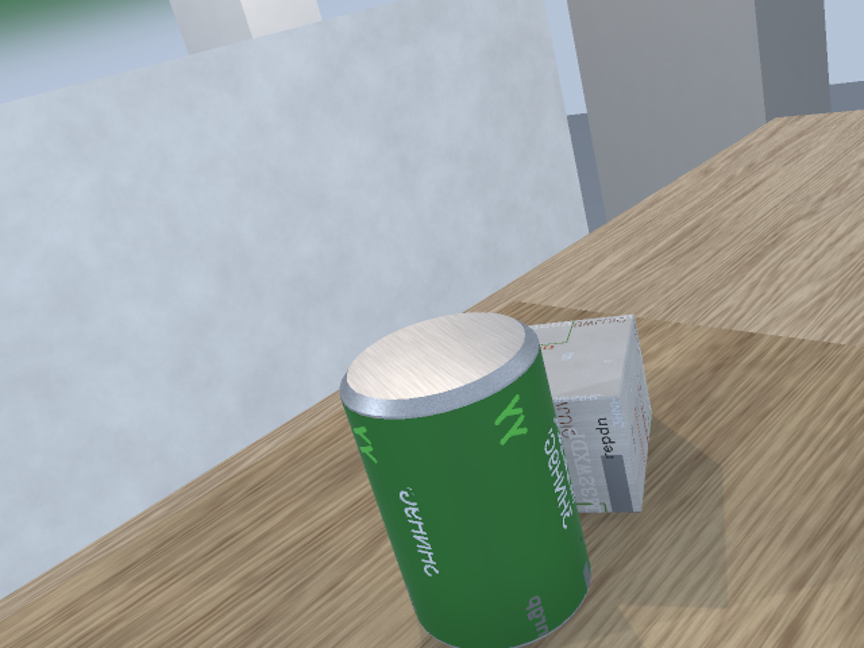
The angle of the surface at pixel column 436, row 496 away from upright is 0 deg.
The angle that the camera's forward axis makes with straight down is 69 deg.
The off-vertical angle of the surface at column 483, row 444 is 0 deg.
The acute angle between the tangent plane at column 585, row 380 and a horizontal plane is 0 deg.
